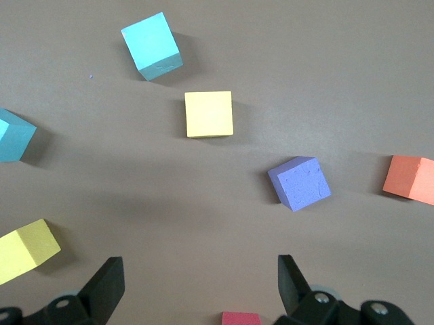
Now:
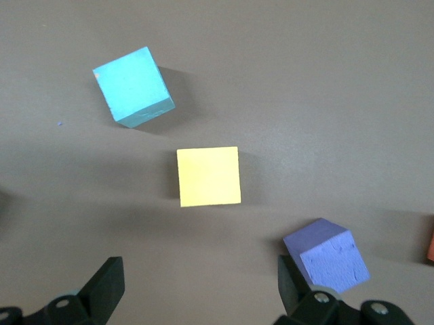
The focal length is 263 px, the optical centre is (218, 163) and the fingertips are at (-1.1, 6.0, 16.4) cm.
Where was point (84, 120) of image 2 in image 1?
[110, 74]
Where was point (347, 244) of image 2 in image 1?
[314, 168]
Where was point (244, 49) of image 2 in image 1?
[238, 18]
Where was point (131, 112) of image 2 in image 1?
[150, 63]
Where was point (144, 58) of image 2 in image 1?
[160, 21]
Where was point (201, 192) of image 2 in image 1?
[203, 125]
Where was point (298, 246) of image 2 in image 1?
[277, 172]
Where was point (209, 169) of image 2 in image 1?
[209, 108]
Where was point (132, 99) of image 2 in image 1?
[151, 53]
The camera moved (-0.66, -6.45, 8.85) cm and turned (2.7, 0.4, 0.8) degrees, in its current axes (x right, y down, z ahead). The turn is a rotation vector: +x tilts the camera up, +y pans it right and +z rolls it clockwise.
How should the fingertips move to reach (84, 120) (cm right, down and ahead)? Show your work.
Same point in image 1: (110, 74)
Lens distortion: small
With the camera's turn undone = (110, 74) rotated by (-2.7, -0.4, -0.8) degrees = (108, 89)
Disparity in y = 89 - 120 = -31 px
Pixels from centre = 89 - 163 = -74 px
Depth = (focal length * move down - pixels from centre * move ahead) / disparity = (263 * (-6.45) - (-74) * 8.85) / (-31) = (-1696.35 - (-654.9)) / (-31) = -1041.45 / (-31) = 33.6 cm
Right of the camera = (x - centre x) * depth / focal length = (84 - 218) * 33.6 / 263 = -17.1 cm
Down from the camera = (y - centre y) * depth / focal length = (120 - 163) * 33.6 / 263 = -5.5 cm
Offset = (right, down, depth) - fingertips = (-17.1, -5.5, 33.6) - (-1.1, 6.0, 16.4) = (-16.0, -11.5, 17.2) cm
If I closed now, would that point be between the fingertips? no
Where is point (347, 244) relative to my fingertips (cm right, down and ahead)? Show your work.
Same point in image 1: (314, 168)
Lens distortion: small
With the camera's turn undone = (314, 168) rotated by (-2.7, -0.4, -0.8) degrees = (312, 179)
Disparity in y = 179 - 244 = -65 px
Pixels from centre = 179 - 163 = 16 px
Depth = (focal length * move down - pixels from centre * move ahead) / disparity = (263 * (-6.45) - 16 * 8.85) / (-65) = (-1696.35 - 141.6) / (-65) = -1837.95 / (-65) = 28.3 cm
Right of the camera = (x - centre x) * depth / focal length = (347 - 218) * 28.3 / 263 = 13.9 cm
Down from the camera = (y - centre y) * depth / focal length = (244 - 163) * 28.3 / 263 = 8.7 cm
Offset = (right, down, depth) - fingertips = (13.9, 8.7, 28.3) - (-1.1, 6.0, 16.4) = (15.0, 2.7, 11.9) cm
If I closed now, would that point be between the fingertips? no
